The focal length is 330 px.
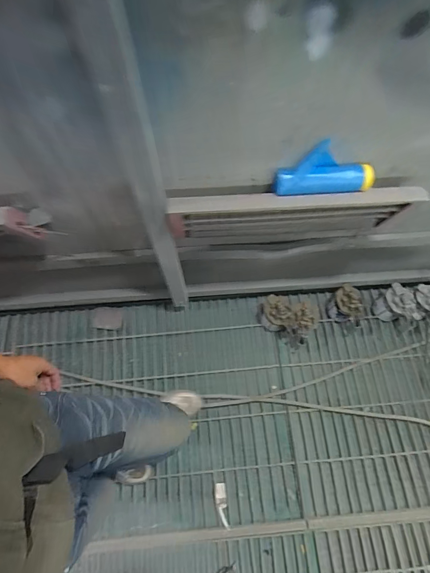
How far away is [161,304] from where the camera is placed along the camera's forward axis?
151.6 centimetres

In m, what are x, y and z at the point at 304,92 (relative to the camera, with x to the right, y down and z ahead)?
(0.157, -0.342, 0.573)

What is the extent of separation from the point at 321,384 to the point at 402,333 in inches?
18.44

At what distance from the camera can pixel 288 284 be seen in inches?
55.10

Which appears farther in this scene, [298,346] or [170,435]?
[298,346]

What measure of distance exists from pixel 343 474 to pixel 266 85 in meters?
1.342

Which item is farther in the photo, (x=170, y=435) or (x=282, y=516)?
(x=282, y=516)

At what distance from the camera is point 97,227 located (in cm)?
91.7

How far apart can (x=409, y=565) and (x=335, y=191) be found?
4.278 ft

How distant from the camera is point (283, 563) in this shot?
1135 mm

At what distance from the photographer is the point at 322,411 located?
4.416 feet

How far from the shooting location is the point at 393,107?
2.146ft

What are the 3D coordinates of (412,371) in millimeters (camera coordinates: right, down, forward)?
(858, 368, 1412)

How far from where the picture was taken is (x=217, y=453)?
4.227 feet

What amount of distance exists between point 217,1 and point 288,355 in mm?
1266

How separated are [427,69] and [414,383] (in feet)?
4.054

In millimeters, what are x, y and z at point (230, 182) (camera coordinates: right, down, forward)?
(39, -257, 807)

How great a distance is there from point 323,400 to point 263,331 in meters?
0.377

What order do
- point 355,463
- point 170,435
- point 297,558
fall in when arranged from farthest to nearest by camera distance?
1. point 355,463
2. point 297,558
3. point 170,435

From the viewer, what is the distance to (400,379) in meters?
1.400

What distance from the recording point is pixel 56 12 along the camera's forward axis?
15.22 inches

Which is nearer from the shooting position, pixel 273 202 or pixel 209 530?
pixel 273 202

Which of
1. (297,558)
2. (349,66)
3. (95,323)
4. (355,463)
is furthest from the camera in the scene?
(95,323)
